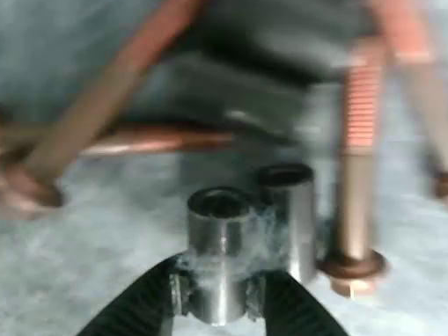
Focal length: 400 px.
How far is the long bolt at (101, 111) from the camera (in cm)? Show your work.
True size ≈ 6.7 cm
Edges: (6, 206), (194, 19)
Size in pixels = √((194 − 6)² + (206 − 19)²) = 265 px
Distance = focal length × true size / size in pixels = 400 × 6.7 / 265 = 10.1 cm
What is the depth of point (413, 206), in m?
0.123
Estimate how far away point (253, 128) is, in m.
0.099
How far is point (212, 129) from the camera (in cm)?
11.3
